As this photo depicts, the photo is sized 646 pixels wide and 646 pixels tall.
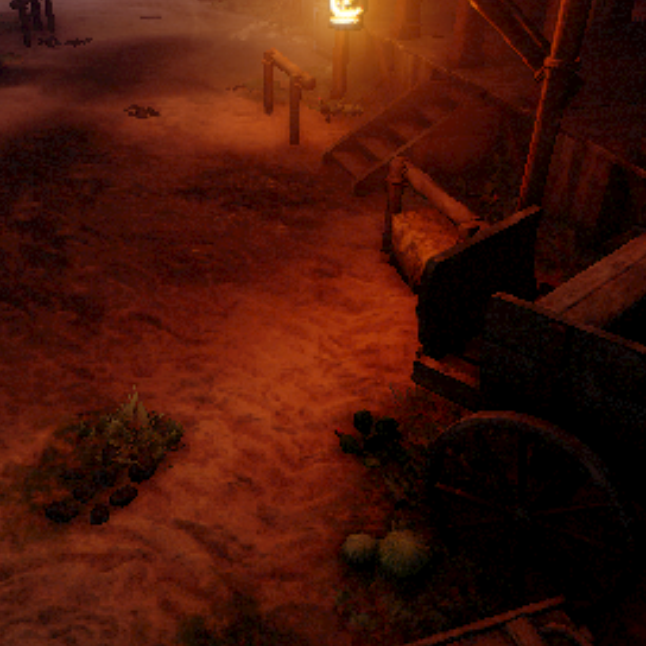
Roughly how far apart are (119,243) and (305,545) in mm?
4610

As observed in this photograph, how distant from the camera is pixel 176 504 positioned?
15.2ft

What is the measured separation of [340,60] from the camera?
12.3 metres

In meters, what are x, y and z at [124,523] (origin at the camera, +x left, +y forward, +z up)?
(1.22, 4.43, -1.24)

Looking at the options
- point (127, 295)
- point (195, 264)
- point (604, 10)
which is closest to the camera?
point (127, 295)

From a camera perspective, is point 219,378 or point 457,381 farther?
point 219,378

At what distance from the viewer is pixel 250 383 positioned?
19.1 ft

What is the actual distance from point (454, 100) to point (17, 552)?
7.82 metres

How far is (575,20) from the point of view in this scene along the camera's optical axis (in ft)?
15.8

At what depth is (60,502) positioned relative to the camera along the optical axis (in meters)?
4.49

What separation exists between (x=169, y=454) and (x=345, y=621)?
5.66 ft

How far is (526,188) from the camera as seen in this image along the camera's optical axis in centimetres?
534

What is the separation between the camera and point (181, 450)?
5073 millimetres

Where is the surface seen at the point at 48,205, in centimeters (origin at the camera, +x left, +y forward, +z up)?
(326, 880, 135)

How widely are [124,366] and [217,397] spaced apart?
0.87 m

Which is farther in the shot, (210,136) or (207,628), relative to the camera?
(210,136)

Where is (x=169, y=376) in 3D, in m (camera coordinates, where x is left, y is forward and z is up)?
(1.23, 5.85, -0.44)

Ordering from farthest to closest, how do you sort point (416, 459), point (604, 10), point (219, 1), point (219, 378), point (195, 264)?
point (219, 1) > point (604, 10) > point (195, 264) > point (219, 378) > point (416, 459)

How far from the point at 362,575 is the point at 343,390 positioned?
1.85m

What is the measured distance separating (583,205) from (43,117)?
8136mm

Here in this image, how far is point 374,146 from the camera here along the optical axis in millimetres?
9929

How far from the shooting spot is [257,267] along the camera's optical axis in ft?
24.9

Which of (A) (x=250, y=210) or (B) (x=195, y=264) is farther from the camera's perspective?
(A) (x=250, y=210)
